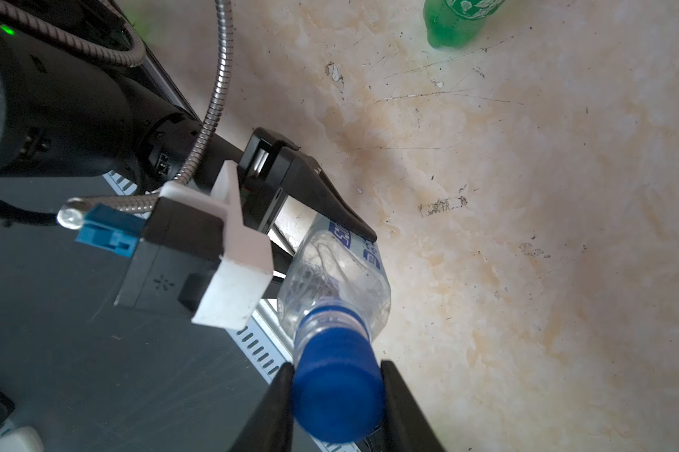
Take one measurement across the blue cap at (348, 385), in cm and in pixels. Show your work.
Actual size ≈ 2.6 cm
Edge pixels: (292, 385), (383, 385)
Apparent size = 383 − 292 = 91 px
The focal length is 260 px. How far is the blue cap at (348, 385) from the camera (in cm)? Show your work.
Distance from the camera = focal length × actual size ÷ apparent size = 260 × 2.6 ÷ 91 = 7.4 cm
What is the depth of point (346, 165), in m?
0.315
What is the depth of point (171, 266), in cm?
10.1
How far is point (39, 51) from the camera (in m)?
0.118
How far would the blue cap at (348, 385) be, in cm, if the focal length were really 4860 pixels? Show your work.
Distance from the camera = focal length × actual size ÷ apparent size = 4860 × 2.6 ÷ 91 = 138.9 cm
